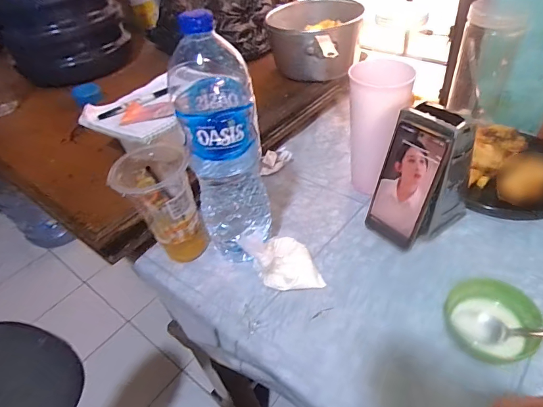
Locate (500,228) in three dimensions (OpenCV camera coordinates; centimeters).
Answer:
(32.7, 3.6, 51.6)

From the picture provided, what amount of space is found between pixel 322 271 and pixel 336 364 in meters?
0.130

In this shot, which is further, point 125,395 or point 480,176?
point 125,395

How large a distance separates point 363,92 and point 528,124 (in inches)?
15.16

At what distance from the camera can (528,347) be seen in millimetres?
374

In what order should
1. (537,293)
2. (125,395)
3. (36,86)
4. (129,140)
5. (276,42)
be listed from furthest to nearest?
1. (125,395)
2. (36,86)
3. (276,42)
4. (129,140)
5. (537,293)

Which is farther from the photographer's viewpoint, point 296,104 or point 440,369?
point 296,104

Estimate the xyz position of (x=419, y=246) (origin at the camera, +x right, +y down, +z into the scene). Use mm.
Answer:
(206, 60, 512)

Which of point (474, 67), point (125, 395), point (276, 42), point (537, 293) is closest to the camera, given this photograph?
point (537, 293)

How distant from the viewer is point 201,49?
0.367m

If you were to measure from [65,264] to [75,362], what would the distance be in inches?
46.33

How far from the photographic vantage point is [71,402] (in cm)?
63.6

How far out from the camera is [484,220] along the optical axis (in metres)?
0.531

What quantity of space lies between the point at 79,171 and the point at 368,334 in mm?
590

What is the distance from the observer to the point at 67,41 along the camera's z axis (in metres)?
0.848

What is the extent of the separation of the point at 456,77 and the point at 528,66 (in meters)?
0.117

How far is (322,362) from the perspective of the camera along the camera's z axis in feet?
1.354

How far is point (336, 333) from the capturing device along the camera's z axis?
1.428 feet

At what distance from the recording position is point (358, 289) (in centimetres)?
48.0

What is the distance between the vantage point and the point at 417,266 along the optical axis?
491mm

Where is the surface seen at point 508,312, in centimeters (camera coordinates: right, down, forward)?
(25.4, 11.7, 38.7)

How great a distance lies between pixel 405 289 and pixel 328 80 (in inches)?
17.91

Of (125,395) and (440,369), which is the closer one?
(440,369)
